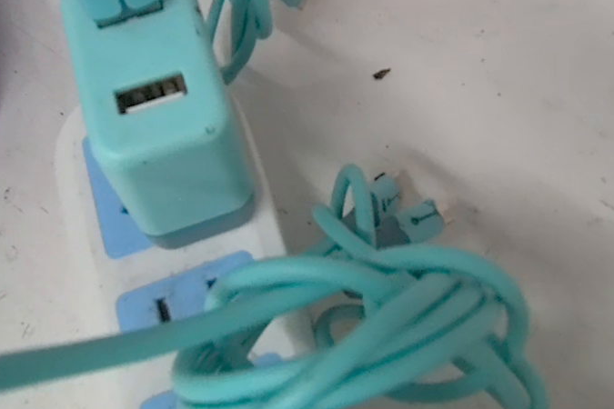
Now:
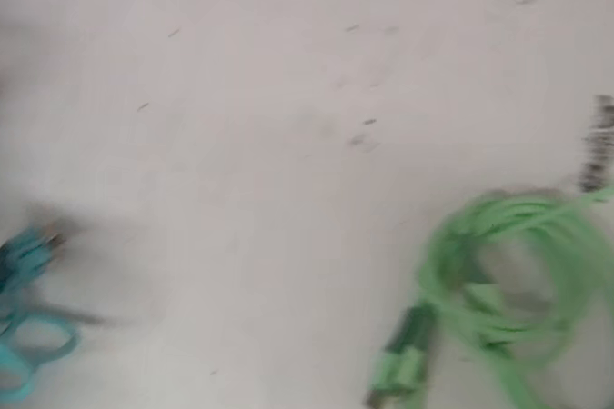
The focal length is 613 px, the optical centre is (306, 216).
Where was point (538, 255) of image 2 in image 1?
out of view
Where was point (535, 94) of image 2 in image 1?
out of view
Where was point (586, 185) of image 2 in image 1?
out of view
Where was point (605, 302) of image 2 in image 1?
out of view
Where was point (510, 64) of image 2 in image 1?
out of view
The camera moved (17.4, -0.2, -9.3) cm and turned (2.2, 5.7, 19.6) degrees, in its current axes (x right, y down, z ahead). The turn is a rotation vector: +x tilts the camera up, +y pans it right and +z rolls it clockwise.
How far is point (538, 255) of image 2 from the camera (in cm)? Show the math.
Match in image 1: out of view, so can't triangulate
Depth ≈ 24.6 cm
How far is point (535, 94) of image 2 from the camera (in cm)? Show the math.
Match in image 1: out of view, so can't triangulate
Depth ≈ 27.2 cm
